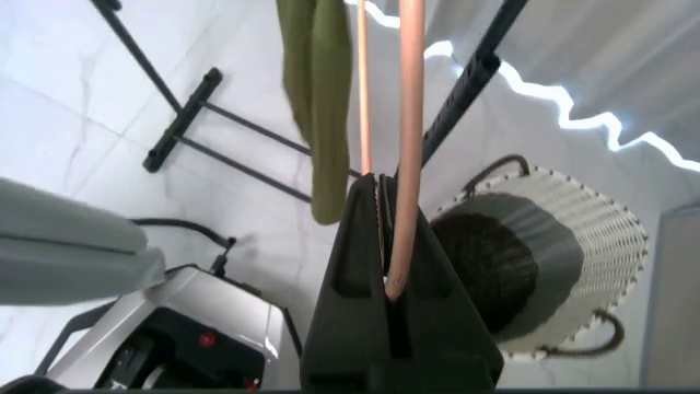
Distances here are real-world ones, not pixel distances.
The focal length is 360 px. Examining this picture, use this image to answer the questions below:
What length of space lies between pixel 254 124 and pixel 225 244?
1.321 ft

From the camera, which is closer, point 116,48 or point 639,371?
point 639,371

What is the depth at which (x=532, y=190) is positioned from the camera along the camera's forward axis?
0.78m

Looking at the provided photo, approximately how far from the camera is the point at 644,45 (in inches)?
38.08

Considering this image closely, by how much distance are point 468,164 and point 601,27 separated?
0.53m

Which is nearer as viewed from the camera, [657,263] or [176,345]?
[176,345]

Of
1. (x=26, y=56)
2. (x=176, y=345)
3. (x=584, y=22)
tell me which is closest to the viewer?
(x=176, y=345)

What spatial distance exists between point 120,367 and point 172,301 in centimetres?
15.5

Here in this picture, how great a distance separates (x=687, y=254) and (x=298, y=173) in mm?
1234

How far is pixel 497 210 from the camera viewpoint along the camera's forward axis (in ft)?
3.02

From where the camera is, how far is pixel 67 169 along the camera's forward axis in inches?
42.44

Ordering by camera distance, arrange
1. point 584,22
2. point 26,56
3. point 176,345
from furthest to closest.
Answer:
1. point 26,56
2. point 584,22
3. point 176,345

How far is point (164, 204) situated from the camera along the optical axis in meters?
1.08

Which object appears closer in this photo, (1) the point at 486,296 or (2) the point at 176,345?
(2) the point at 176,345

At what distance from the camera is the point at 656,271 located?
1.14m

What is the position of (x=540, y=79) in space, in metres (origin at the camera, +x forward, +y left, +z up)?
(1.245, -0.684, 0.418)

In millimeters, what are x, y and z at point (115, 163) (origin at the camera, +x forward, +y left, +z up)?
(1097, 725, 106)

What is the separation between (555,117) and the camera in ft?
4.14

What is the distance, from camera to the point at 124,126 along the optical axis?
1135mm

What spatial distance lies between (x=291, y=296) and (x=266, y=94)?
2.202ft

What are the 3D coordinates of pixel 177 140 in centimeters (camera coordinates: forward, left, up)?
(113.0, 54.4, 18.2)

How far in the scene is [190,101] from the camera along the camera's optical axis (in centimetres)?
114.0

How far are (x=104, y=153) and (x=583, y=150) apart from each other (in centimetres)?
160.0
